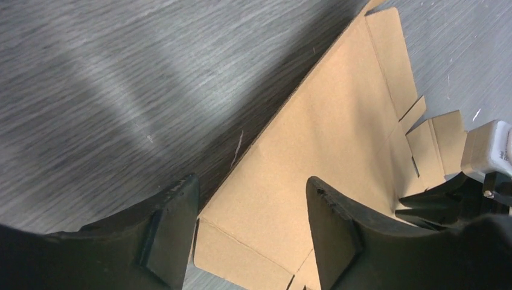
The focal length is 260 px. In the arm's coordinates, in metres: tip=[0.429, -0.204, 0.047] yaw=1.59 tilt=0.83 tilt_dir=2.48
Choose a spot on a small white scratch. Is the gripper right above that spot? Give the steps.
Small white scratch: at (242, 130)
Spot straight below the gripper: (228, 164)
Offset right in the picture: about 0.011 m
Offset up in the picture: about 0.022 m
Picture right, in the arm's axes = (cos(yaw), sin(yaw)) = (cos(1.59), sin(1.59)) = (-0.019, 1.000)
Picture up, in the arm's axes = (-sin(yaw), cos(yaw)) = (-1.000, -0.019)
Move = offset right * picture right + offset up * picture up = 0.011 * (-0.019, 1.000) + 0.022 * (-1.000, -0.019) = (-0.022, 0.011) m
New position = tip + move = (0.429, -0.204) + (-0.022, 0.011) = (0.407, -0.193) m
Distance to move = sqrt((-0.022)^2 + 0.011^2) = 0.025 m
Lined up (within 0.02 m)? 0.025 >= 0.02, so no
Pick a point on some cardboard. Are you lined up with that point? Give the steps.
Cardboard: at (333, 137)
Spot straight below the gripper: (228, 164)
Offset right in the picture: about 0.101 m
Offset up in the picture: about 0.006 m
Picture right, in the arm's axes = (cos(yaw), sin(yaw)) = (cos(1.59), sin(1.59)) = (-0.019, 1.000)
Picture up, in the arm's axes = (-sin(yaw), cos(yaw)) = (-1.000, -0.019)
Move = offset right * picture right + offset up * picture up = 0.101 * (-0.019, 1.000) + 0.006 * (-1.000, -0.019) = (-0.008, 0.101) m
New position = tip + move = (0.429, -0.204) + (-0.008, 0.101) = (0.421, -0.103) m
Distance to move = sqrt((-0.008)^2 + 0.101^2) = 0.101 m
Lined up (within 0.02 m)? 0.101 >= 0.02, so no
